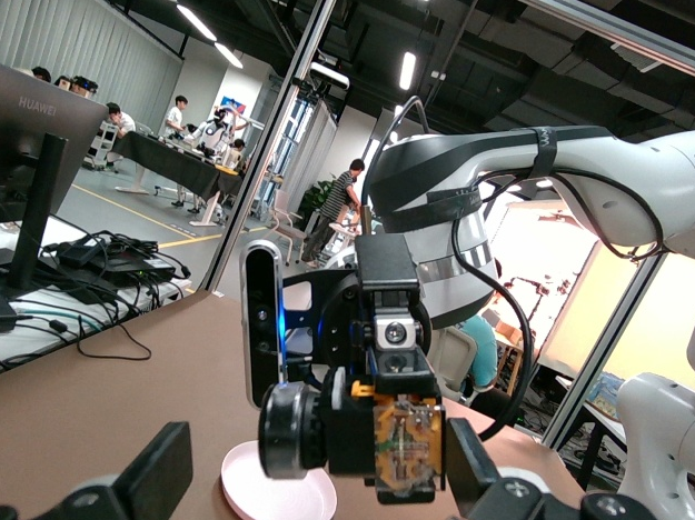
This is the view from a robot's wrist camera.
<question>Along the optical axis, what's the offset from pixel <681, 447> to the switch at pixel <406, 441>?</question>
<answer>around -45.6 centimeters</answer>
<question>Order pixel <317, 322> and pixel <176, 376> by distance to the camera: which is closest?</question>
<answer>pixel <317, 322></answer>
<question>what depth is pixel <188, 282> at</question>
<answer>around 135.8 centimeters</answer>
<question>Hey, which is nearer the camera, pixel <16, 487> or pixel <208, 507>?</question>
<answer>pixel <16, 487></answer>
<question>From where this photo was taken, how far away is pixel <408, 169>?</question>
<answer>around 35.9 centimeters</answer>
